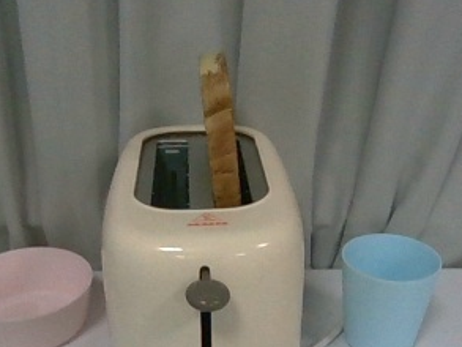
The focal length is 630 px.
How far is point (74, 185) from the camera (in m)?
0.56
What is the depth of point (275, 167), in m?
0.45
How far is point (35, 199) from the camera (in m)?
0.58
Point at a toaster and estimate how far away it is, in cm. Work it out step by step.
Pixel: (202, 279)
Edge pixels: (104, 282), (303, 282)
Size in the image = 303 - 104 = 199 px
Actual size: about 12.3 cm
Depth = focal length * actual size / size in the image = 630 * 12.3 / 199 = 38.9 cm
